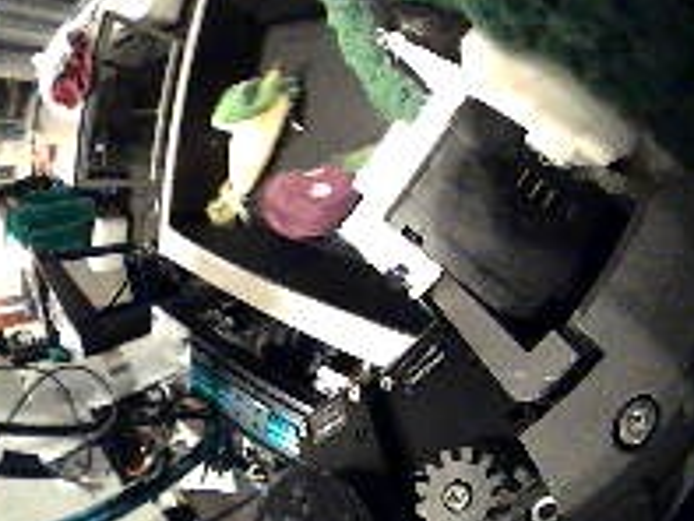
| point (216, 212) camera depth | 38.9 cm. |
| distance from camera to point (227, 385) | 46.9 cm. |
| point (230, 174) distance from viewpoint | 38.2 cm. |
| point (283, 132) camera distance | 38.1 cm. |
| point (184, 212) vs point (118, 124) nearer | Point (184, 212). |
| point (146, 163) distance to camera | 147.8 cm. |
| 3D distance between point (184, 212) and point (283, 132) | 20.5 cm. |
